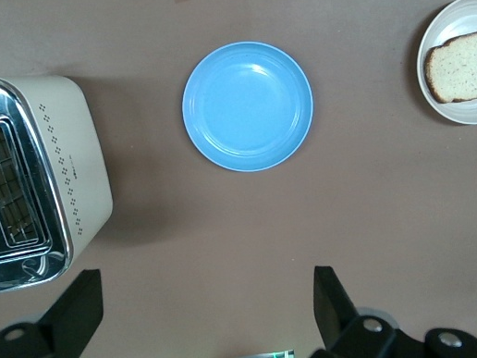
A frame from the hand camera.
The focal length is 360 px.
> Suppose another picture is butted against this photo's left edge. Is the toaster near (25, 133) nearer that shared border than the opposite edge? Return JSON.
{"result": "yes"}
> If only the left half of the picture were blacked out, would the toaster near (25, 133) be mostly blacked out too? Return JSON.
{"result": "yes"}
